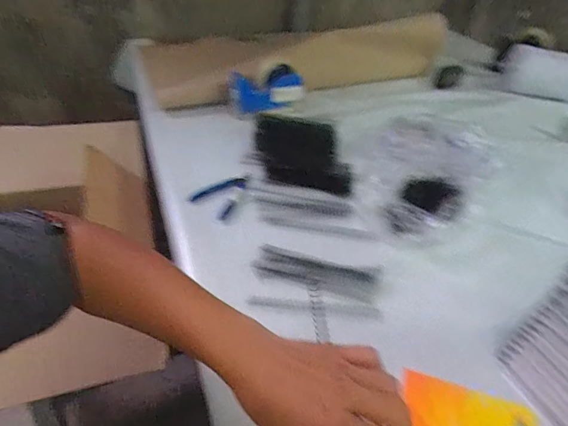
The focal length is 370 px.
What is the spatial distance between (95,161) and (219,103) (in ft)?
0.943

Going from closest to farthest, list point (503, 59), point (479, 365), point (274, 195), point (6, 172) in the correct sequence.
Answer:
point (479, 365)
point (274, 195)
point (6, 172)
point (503, 59)

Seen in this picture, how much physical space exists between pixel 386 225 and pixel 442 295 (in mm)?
122

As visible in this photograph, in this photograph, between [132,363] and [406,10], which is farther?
[406,10]

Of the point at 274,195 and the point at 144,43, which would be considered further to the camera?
the point at 144,43

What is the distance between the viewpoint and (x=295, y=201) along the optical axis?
0.601 meters

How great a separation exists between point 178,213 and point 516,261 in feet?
1.679

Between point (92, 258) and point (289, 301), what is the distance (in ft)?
0.771

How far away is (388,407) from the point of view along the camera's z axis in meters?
0.256

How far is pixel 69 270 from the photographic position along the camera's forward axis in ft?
0.944

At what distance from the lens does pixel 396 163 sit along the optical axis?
24.56 inches

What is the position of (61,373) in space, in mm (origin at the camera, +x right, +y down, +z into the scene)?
(-317, 228, 526)

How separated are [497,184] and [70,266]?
0.619m

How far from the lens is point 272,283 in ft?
1.565

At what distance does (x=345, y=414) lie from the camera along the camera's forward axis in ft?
0.808

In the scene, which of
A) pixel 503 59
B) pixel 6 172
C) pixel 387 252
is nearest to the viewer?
pixel 387 252

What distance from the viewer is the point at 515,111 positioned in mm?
932

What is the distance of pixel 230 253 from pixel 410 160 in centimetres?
34.1

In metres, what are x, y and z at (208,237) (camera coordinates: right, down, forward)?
(-0.105, 0.035, 0.520)

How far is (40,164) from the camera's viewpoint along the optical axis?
29.80 inches

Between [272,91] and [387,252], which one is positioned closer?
[387,252]

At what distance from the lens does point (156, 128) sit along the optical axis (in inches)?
30.53

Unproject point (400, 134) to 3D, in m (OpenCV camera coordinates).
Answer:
(0.214, -0.145, 0.681)
